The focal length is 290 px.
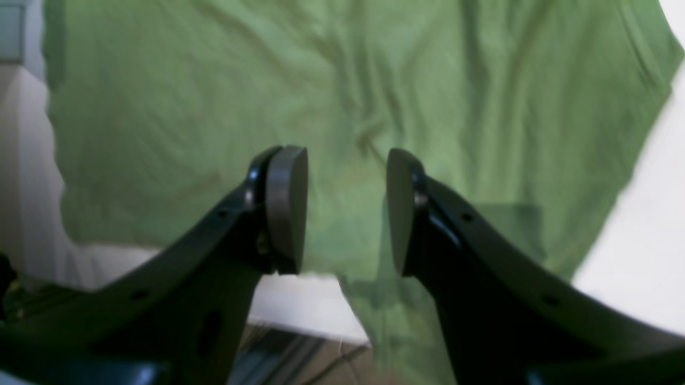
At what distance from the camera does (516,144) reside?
19.3 cm

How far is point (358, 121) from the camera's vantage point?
23.5cm

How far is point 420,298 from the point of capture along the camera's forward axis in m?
0.226

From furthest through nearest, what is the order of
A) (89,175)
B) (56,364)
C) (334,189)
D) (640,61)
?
1. (89,175)
2. (334,189)
3. (640,61)
4. (56,364)

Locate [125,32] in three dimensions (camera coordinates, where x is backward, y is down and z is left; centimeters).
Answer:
(-32.8, -18.2, 24.6)

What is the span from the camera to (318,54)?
0.795ft

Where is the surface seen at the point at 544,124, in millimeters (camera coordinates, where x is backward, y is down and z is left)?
(-185, -43, -128)

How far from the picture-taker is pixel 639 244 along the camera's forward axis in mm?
181

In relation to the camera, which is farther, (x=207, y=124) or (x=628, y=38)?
(x=207, y=124)

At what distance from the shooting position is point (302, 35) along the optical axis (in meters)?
0.245

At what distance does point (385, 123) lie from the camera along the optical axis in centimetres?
22.6

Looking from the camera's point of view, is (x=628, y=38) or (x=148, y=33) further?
(x=148, y=33)

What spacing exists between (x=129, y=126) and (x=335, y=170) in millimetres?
279

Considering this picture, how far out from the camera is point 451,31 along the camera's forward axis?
201mm

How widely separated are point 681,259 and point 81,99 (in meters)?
0.609

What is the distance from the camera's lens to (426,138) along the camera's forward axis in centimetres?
21.5

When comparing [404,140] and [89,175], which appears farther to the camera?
[89,175]

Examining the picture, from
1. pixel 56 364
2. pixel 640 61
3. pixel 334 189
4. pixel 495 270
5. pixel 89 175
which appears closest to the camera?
pixel 56 364

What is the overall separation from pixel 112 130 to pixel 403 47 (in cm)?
36.8

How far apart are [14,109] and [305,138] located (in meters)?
0.542

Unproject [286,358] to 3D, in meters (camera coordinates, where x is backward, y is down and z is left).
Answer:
(-0.391, 0.222, 0.076)

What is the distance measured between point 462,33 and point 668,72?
0.116 metres

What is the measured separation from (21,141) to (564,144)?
2.370 feet
